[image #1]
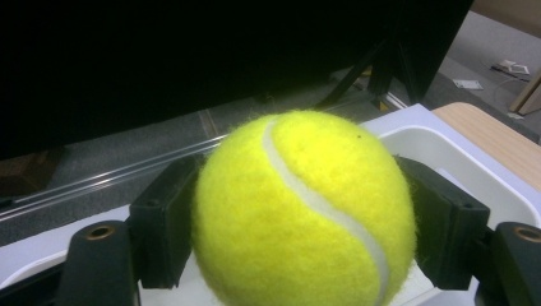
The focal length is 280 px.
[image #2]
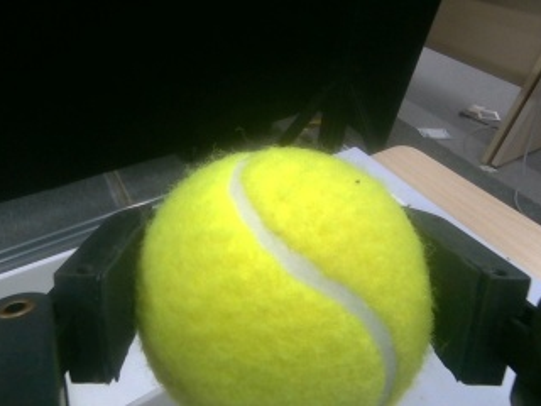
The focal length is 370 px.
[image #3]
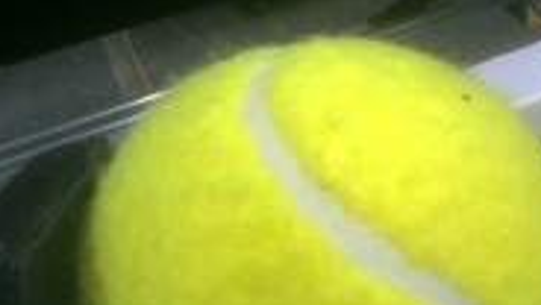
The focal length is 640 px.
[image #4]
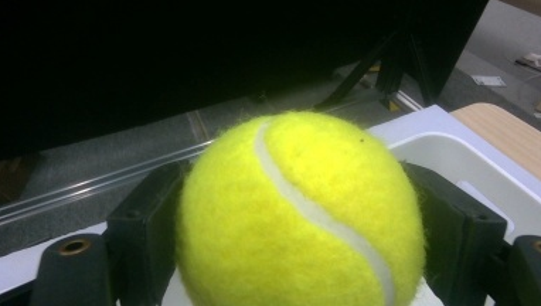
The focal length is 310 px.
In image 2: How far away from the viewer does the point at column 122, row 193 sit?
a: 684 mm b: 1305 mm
b
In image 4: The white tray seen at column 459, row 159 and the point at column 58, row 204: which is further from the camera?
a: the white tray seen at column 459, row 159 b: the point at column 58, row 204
b
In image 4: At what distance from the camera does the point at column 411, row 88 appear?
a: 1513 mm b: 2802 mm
a
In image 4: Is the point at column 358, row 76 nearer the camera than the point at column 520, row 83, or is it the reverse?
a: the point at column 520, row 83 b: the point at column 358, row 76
b
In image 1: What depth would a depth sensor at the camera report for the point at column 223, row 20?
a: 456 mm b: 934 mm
b
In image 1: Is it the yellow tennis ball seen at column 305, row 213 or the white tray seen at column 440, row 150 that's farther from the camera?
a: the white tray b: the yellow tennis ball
a
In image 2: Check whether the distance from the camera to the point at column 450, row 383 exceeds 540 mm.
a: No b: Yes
a
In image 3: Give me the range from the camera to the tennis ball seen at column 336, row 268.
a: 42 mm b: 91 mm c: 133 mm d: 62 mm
d
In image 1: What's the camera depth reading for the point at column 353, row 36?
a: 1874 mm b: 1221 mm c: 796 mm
b
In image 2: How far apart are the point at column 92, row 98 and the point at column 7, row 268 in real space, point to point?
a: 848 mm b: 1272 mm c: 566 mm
c
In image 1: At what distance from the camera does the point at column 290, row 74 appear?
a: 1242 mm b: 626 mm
a
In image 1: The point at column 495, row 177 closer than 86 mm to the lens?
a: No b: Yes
a
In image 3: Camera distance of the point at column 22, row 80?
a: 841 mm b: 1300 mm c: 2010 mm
b
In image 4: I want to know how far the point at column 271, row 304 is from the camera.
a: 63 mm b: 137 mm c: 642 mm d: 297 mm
a
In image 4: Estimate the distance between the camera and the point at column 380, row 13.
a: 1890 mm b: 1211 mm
b
